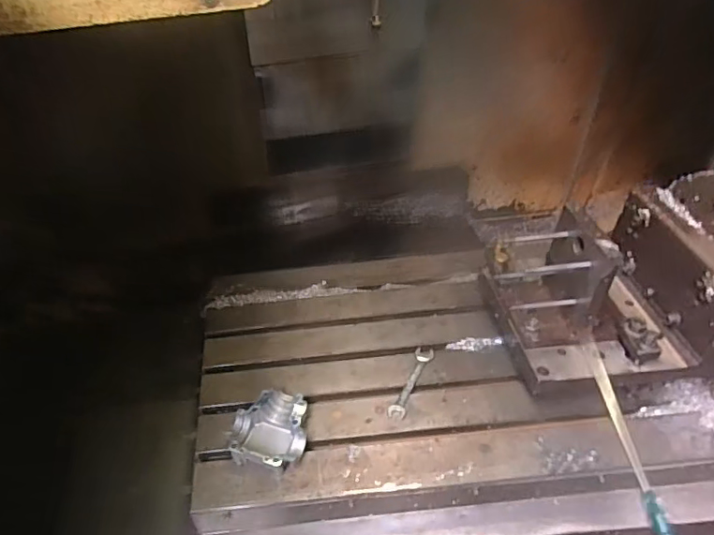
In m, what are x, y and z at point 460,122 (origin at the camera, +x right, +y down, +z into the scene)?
(0.367, -0.525, 2.035)

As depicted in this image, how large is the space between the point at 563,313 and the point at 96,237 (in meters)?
1.765

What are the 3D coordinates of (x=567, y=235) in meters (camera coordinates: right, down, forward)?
(0.351, -0.051, 0.954)

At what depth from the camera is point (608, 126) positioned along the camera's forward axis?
7.071 ft

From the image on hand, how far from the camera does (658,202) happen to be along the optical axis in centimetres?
102.8

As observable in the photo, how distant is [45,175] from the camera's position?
1882mm

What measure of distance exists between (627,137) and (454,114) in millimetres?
677

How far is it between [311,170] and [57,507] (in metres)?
1.541

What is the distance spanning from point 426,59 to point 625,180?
101.5 cm

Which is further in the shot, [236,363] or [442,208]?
[442,208]

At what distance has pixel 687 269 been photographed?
93.0cm

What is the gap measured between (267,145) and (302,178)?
22.1 centimetres

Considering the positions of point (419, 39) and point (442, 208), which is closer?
point (419, 39)

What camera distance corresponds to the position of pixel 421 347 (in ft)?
3.661

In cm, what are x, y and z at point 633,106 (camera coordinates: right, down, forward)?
(96.9, -56.4, 205.8)

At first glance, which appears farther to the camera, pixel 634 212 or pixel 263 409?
pixel 634 212

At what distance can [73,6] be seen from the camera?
1.713 ft

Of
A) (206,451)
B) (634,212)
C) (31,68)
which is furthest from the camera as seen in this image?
(31,68)

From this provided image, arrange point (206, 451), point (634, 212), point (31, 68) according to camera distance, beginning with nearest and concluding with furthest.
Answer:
1. point (206, 451)
2. point (634, 212)
3. point (31, 68)

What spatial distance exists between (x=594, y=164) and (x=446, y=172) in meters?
0.613

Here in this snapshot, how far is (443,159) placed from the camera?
2.119m

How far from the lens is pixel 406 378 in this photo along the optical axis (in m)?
1.045

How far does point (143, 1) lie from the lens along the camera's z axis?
534mm
